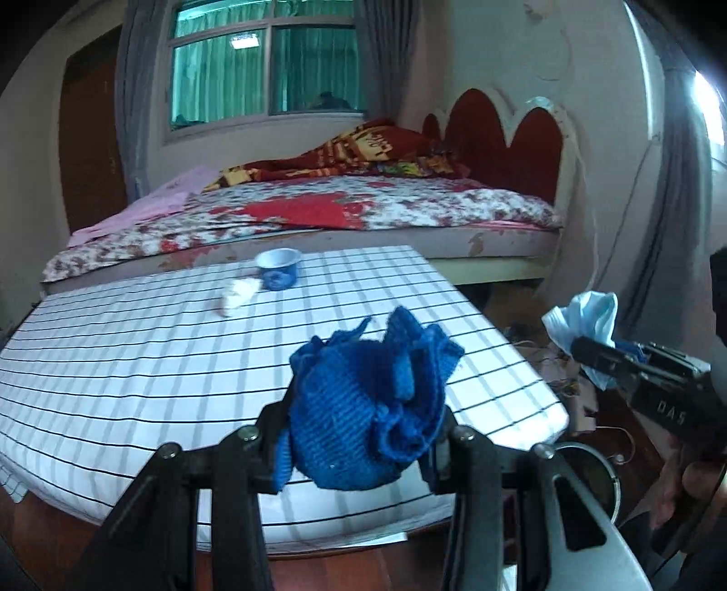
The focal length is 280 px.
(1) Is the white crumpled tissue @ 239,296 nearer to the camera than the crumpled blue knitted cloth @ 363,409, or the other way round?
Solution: The crumpled blue knitted cloth.
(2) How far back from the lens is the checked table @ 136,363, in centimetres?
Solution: About 30.8 centimetres.
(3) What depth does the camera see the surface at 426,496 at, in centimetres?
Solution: About 19.7 centimetres.
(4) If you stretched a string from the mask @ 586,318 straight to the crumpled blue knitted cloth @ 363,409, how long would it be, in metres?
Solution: About 0.171 metres.
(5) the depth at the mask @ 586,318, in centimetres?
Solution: About 14.3 centimetres.
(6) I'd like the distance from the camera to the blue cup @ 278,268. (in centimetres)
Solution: About 45.1 centimetres.
